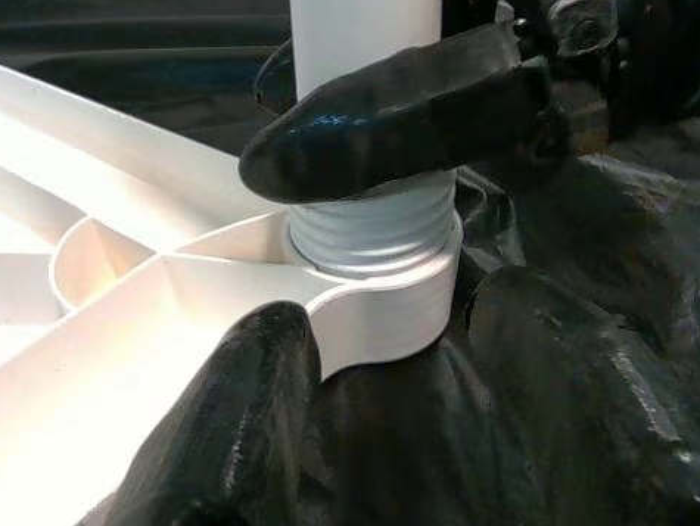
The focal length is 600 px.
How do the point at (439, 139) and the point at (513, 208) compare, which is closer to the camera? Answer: point at (439, 139)
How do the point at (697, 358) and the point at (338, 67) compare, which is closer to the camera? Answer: point at (338, 67)
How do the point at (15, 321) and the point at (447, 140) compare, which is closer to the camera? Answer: point at (447, 140)
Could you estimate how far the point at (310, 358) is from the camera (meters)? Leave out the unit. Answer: 0.090
